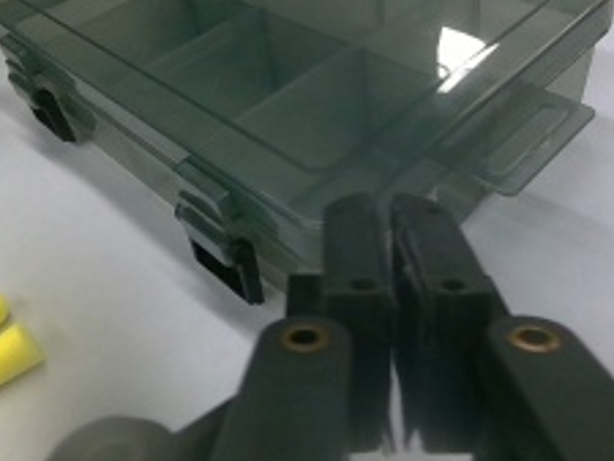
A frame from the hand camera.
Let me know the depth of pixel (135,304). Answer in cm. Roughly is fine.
18
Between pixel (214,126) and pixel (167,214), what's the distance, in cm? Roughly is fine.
5
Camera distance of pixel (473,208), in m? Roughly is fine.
0.18
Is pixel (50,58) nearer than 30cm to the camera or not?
yes
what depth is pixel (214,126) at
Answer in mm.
157
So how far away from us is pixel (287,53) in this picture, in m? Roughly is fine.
0.19
